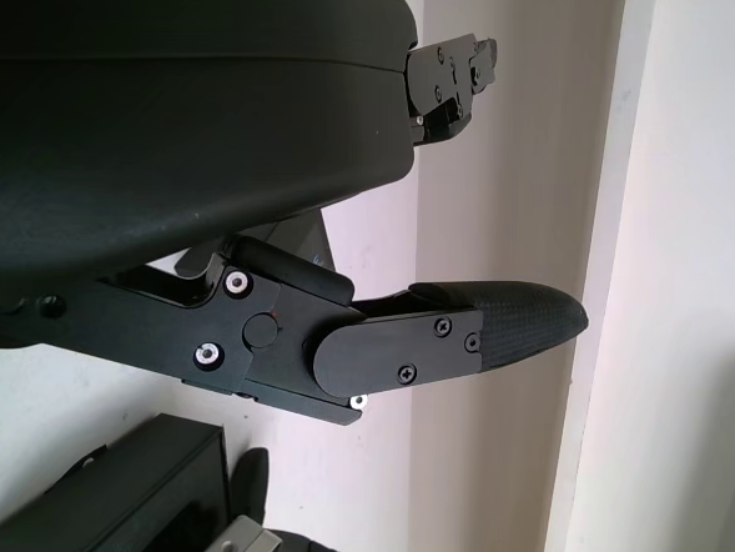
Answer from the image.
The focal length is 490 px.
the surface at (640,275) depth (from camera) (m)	0.504
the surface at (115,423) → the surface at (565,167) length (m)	0.452
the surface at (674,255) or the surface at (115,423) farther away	surface at (674,255)
